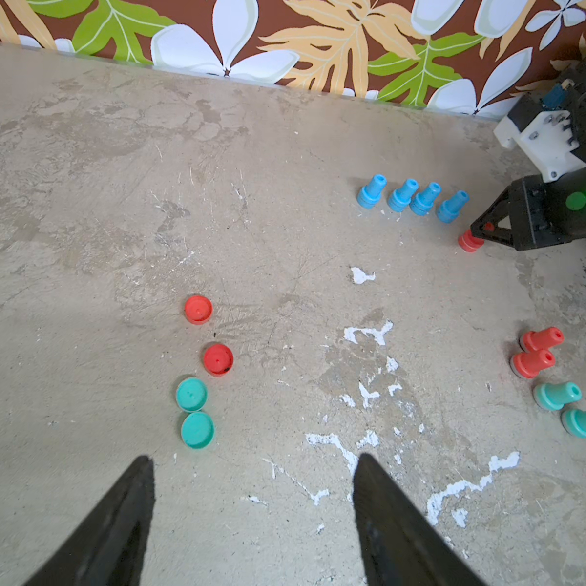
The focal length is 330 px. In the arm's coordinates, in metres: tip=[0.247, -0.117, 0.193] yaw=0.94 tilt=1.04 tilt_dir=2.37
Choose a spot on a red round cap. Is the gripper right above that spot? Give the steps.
Red round cap: at (218, 359)
Going straight down, the gripper lands at: (202, 492)
Offset right in the image ≈ 0.006 m
Offset up in the image ≈ 0.096 m
Image right, in the arm's axes = (cos(yaw), sin(yaw)) = (cos(0.94), sin(0.94)) = (0.590, 0.808)
Image up, in the arm's axes = (-sin(yaw), cos(yaw)) = (-0.808, 0.590)
Move = offset right · image right + offset up · image up = 0.006 · (0.590, 0.808) + 0.096 · (-0.808, 0.590) = (-0.074, 0.061) m
Goal = tip + move = (0.247, -0.117) + (-0.074, 0.061) = (0.173, -0.056) m
Distance to move = √((-0.074)² + 0.061²) = 0.096 m
Lined up (within 0.02 m)? 0.096 ≥ 0.02, so no
